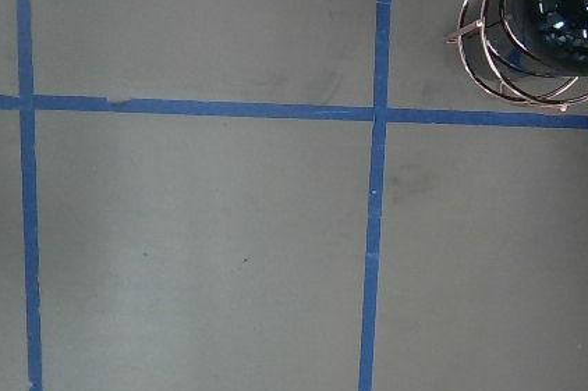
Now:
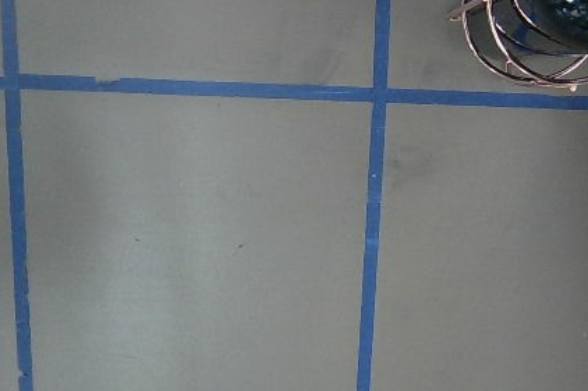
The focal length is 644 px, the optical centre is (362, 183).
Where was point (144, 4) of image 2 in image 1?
[154, 28]
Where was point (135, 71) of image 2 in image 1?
[145, 92]
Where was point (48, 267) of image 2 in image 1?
[58, 281]
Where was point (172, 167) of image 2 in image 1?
[179, 184]
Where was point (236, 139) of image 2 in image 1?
[241, 157]
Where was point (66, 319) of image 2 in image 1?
[75, 331]
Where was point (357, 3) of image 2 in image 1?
[358, 27]
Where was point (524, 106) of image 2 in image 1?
[519, 125]
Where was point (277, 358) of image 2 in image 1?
[281, 370]
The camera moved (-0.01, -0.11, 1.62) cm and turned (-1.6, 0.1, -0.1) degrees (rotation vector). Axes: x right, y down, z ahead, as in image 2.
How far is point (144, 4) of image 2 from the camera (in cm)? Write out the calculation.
Match in image 1: (154, 28)
Lens distortion: small
Without the rotation = (154, 28) rotated by (1.6, -0.1, 0.1) degrees = (152, 8)
Disparity in x = 152 - 144 = 8 px, too small to triangulate
Depth by eye ≈ 42.2 cm
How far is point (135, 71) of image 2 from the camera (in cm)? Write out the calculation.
Match in image 1: (145, 92)
Lens distortion: small
Without the rotation = (145, 92) rotated by (1.6, -0.1, 0.1) degrees = (143, 73)
Disparity in x = 143 - 135 = 8 px, too small to triangulate
Depth by eye ≈ 43.0 cm
